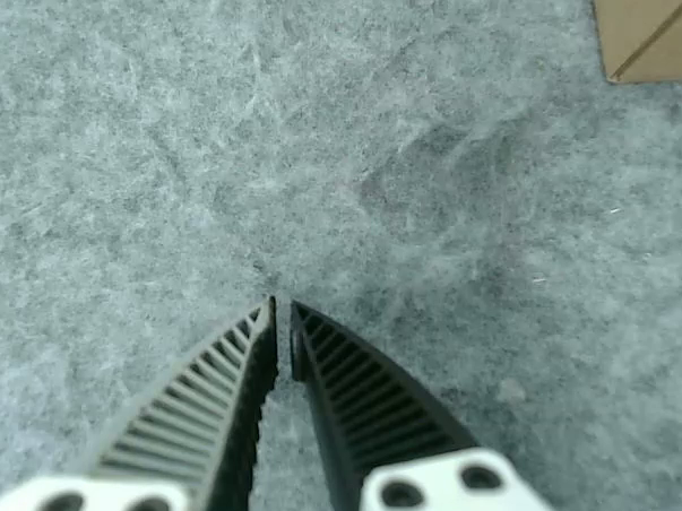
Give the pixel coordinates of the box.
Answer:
[652, 28]

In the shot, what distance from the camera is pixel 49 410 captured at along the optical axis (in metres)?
0.164

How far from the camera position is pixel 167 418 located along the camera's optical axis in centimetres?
9.0

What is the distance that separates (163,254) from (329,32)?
0.325 ft

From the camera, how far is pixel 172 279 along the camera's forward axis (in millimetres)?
172

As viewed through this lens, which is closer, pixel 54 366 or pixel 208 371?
pixel 208 371

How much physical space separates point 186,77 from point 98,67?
32mm

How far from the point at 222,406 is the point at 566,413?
0.114 meters

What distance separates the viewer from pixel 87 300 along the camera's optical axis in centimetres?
17.1

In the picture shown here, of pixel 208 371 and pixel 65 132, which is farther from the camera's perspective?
pixel 65 132

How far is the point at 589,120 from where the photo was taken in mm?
177

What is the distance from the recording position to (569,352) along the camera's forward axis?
0.164 meters

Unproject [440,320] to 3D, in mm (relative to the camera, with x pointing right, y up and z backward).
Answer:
(32, -21, -167)

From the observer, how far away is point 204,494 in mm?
76

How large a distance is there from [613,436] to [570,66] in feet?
0.404

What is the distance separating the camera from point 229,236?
0.174 meters

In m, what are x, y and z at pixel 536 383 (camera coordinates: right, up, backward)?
(0.062, -0.040, -0.162)
